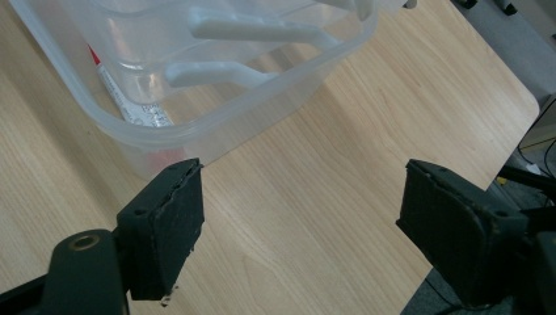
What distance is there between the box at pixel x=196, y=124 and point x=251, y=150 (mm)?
117
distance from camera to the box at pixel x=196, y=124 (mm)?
127
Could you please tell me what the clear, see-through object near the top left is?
A plastic container
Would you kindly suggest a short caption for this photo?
Robot gripper above a tabletop
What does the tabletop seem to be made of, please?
Light wood or wood laminate
